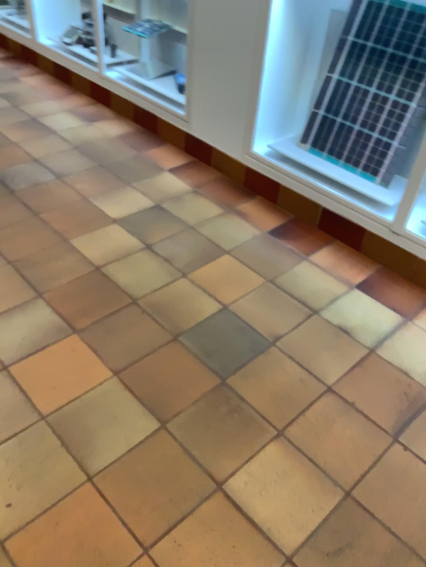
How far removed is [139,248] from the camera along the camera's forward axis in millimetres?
2094

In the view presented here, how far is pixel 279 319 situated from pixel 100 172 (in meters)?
1.35

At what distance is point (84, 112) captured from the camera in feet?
10.4

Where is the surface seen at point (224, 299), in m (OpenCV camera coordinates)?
(0.05, 0.09, 1.88)

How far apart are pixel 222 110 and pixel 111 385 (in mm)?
1586

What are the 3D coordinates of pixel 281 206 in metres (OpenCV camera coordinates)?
(0.35, -0.36, 2.41)

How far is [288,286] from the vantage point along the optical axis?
6.47 ft

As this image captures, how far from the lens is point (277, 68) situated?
2361mm

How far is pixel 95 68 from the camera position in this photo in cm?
329

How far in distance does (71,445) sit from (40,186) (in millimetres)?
1494

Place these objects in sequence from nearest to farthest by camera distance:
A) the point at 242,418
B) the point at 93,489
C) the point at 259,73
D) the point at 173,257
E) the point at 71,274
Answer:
the point at 93,489 < the point at 242,418 < the point at 71,274 < the point at 173,257 < the point at 259,73

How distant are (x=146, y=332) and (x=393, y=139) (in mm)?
1353

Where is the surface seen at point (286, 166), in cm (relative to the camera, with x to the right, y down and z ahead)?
(36, -55, 235)

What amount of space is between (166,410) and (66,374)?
35 centimetres

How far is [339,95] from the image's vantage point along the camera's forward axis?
2.23 meters

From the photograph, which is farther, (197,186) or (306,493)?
(197,186)

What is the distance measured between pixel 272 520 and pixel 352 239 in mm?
1345

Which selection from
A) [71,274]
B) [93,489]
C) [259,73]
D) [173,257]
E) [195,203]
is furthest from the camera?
[195,203]

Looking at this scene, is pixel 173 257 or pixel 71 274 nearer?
pixel 71 274

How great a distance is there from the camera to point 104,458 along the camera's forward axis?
1.34m

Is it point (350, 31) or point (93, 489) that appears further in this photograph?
point (350, 31)

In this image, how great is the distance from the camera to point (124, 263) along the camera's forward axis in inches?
78.9

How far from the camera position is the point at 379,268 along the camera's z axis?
2.12 meters
